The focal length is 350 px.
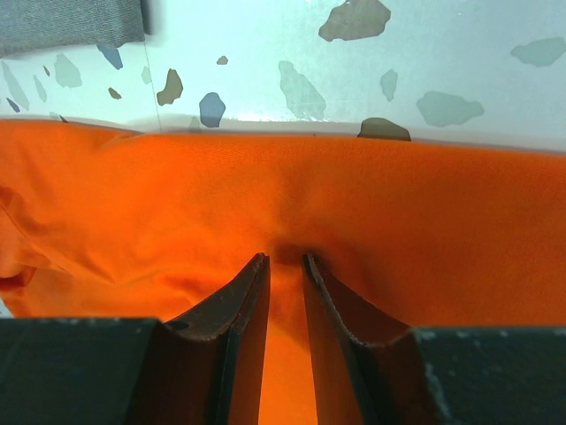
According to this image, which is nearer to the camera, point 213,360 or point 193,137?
point 213,360

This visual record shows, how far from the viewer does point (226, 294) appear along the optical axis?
0.096 meters

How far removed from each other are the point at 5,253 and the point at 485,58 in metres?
0.321

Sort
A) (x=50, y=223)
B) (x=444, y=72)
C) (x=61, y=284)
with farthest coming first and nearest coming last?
(x=61, y=284), (x=50, y=223), (x=444, y=72)

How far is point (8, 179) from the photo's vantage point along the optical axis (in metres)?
0.227

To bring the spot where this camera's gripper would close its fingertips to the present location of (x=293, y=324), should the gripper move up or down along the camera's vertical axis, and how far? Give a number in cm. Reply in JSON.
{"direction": "down", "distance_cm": 3.1}

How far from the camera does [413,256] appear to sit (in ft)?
0.389

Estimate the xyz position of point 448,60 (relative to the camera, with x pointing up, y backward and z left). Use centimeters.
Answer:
(4.2, -9.2, -4.2)

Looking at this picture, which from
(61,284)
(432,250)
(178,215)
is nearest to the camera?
(432,250)

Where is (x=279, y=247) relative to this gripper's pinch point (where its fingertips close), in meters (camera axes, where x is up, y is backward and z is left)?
(0.006, 0.004, 0.003)

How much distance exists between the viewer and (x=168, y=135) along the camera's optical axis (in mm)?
151

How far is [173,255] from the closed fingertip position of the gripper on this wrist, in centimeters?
6.8

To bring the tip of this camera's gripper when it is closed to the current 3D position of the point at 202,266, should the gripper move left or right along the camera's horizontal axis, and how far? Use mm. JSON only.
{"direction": "left", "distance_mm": 42}

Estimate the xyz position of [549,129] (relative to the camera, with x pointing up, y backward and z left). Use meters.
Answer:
(0.023, -0.088, -0.066)

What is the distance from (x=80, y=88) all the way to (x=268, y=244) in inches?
4.87

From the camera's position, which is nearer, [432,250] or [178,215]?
[432,250]

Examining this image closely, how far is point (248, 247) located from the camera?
6.05 inches

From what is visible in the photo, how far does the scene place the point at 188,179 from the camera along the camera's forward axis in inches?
6.01

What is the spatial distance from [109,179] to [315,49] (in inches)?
5.06

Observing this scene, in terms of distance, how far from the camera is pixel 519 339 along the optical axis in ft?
0.106

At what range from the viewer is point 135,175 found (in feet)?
0.553

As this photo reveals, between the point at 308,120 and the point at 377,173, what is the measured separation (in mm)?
30

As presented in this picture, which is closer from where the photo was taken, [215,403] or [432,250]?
[215,403]

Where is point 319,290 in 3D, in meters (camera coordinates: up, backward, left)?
(-0.021, -0.102, -0.009)

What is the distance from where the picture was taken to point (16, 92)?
201mm

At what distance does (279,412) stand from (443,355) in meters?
0.187

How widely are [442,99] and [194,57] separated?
0.295ft
